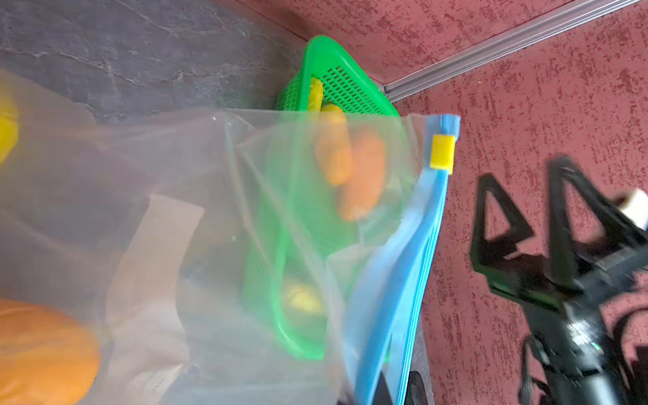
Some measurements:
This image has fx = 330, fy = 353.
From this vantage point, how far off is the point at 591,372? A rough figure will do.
23 cm
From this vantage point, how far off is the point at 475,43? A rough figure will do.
67 cm
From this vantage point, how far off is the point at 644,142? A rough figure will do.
52 cm
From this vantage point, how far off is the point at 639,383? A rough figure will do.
22 cm
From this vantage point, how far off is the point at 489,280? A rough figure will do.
28 cm
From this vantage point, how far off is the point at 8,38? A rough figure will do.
28 cm
